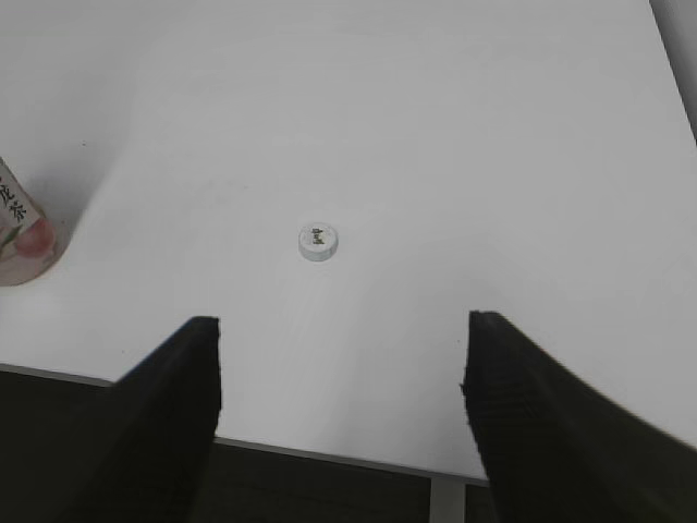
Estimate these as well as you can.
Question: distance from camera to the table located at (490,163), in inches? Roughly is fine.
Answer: 19

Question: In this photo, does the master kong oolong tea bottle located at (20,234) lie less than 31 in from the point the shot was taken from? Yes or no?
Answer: Yes

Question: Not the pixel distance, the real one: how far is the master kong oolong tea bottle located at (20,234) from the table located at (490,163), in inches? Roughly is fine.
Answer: 15

